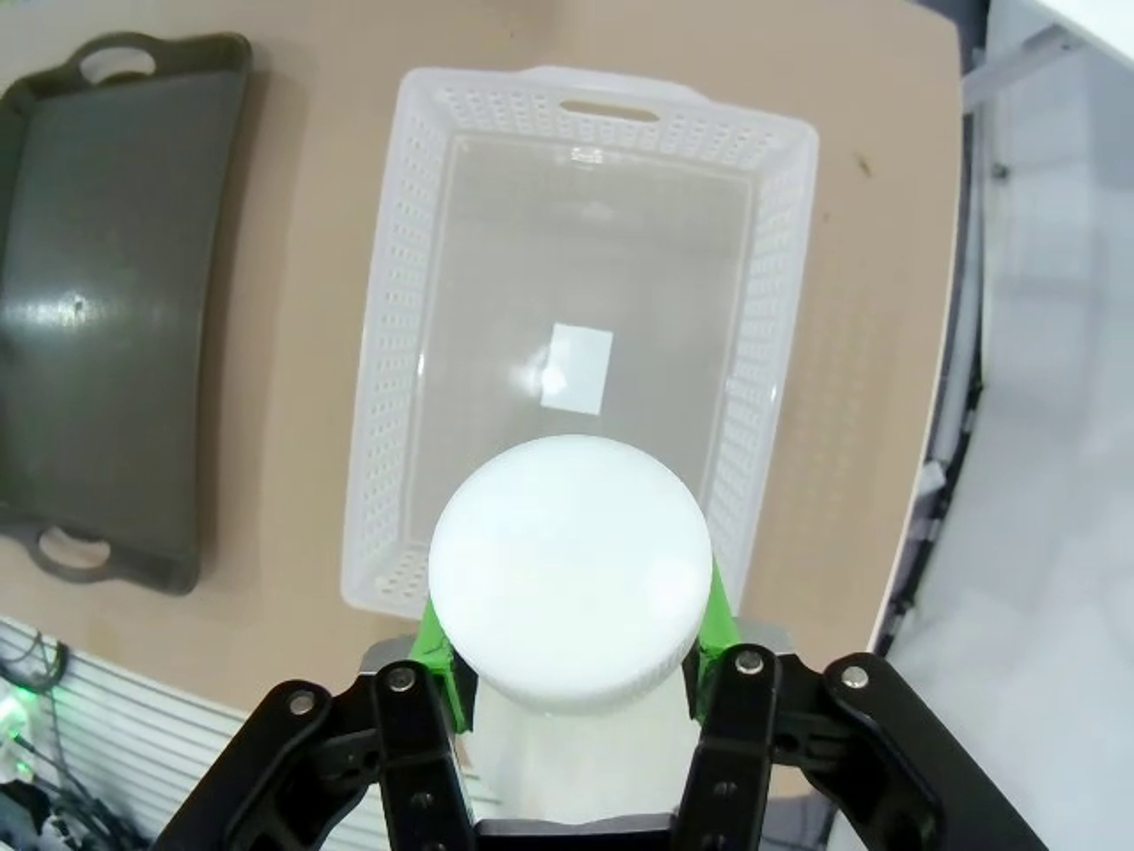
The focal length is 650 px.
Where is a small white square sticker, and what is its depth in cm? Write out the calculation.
Pixel: (578, 364)
Edges: (567, 409), (582, 327)
Size in the image = sqrt((582 - 567)^2 + (409 - 327)^2) = 83 px
True size: about 5.0 cm
Distance = focal length * true size / size in the image = 650 * 5.0 / 83 = 39.2 cm
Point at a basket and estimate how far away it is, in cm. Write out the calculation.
Pixel: (406, 318)
Edges: (364, 328), (786, 381)
Size in the image = sqrt((786 - 364)^2 + (381 - 328)^2) = 425 px
True size: about 21.0 cm
Distance = focal length * true size / size in the image = 650 * 21.0 / 425 = 32.1 cm
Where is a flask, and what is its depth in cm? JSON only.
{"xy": [571, 564], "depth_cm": 11.1}
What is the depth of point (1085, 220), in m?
0.85
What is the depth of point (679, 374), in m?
0.38
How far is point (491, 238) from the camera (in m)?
0.37
